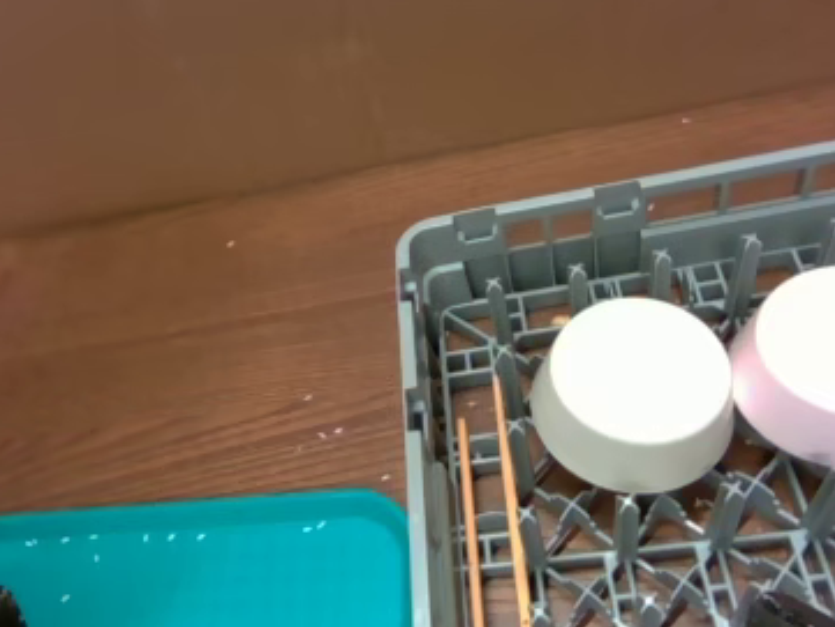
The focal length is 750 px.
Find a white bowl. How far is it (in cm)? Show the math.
Pixel: (630, 394)
Edges: (530, 395), (729, 395)
Apparent size = 729 - 530 = 199 px
Physical size ≈ 10.8 cm
Depth = focal length × physical size / apparent size = 750 × 10.8 / 199 = 40.7 cm
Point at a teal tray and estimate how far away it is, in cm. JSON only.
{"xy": [218, 611], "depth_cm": 50.3}
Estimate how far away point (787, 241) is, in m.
0.514
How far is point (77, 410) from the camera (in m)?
0.643
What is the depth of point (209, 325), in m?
0.660
